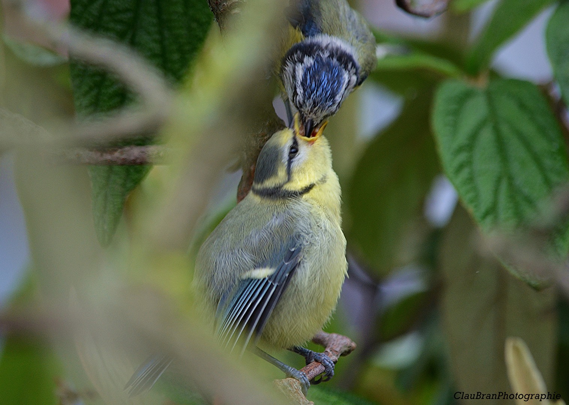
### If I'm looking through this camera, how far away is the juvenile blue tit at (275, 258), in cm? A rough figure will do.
29cm

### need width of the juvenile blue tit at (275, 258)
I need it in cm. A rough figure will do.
5cm

